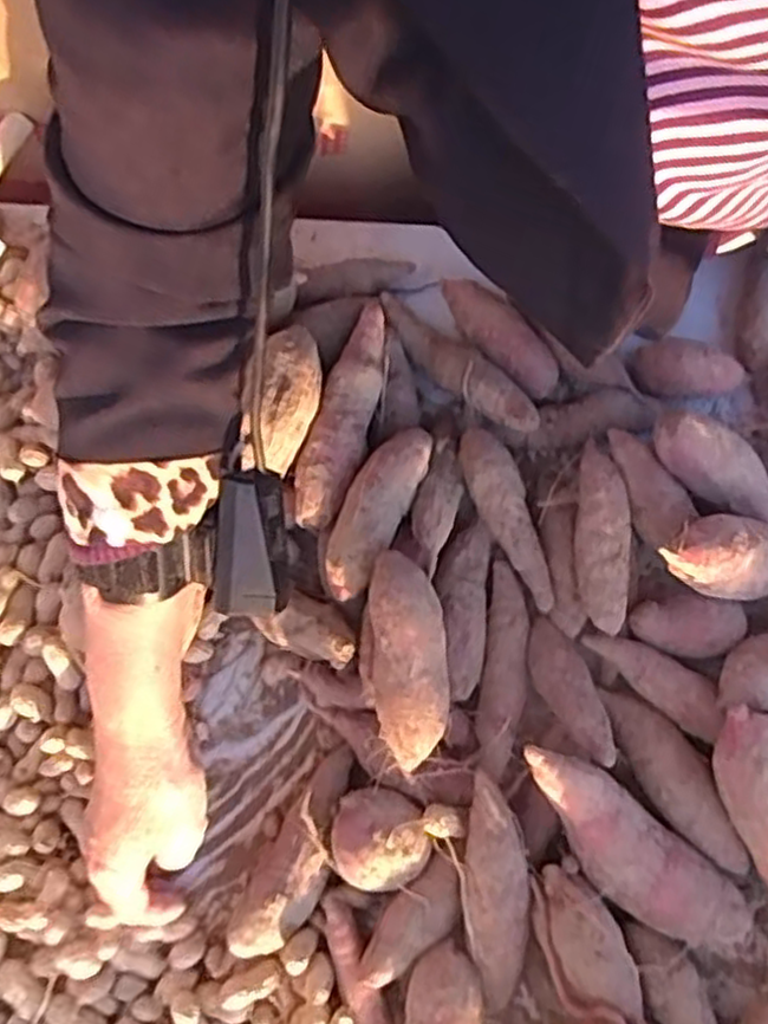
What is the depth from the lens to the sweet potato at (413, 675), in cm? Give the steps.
Edge pixels: (396, 550), (415, 771)
Real size across the view: about 13.3 cm
Size in pixels = sqrt((415 - 396)^2 + (771 - 550)^2) = 222 px
Focal length: about 830 px
Distance from the camera = focal length * real size / size in pixels = 830 * 13.3 / 222 = 49.7 cm
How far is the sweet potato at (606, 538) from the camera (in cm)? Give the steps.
Edge pixels: (603, 452), (603, 633)
Real size across the view: about 11.6 cm
Size in pixels = 633 - 452 = 181 px
Distance from the camera = focal length * real size / size in pixels = 830 * 11.6 / 181 = 53.2 cm
